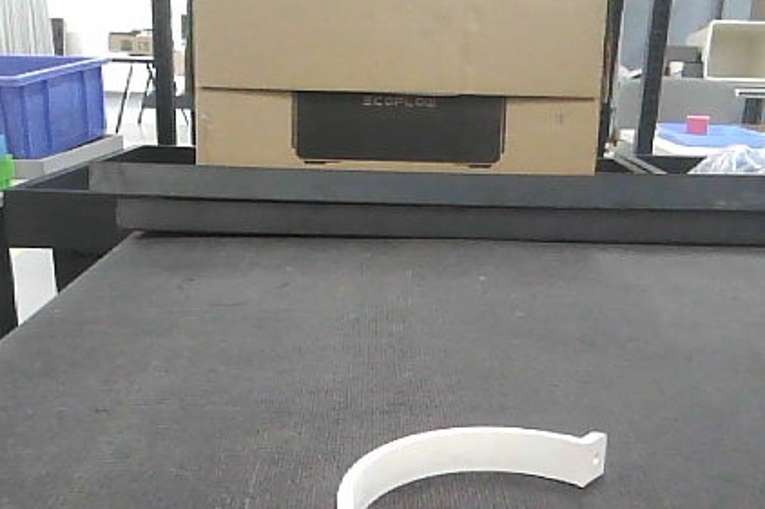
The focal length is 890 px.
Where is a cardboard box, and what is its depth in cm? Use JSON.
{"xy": [370, 71], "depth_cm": 101.2}
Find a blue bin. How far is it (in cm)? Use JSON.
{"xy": [33, 98], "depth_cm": 162.5}
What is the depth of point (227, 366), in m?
0.655
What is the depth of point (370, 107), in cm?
102.3
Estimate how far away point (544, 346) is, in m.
0.705
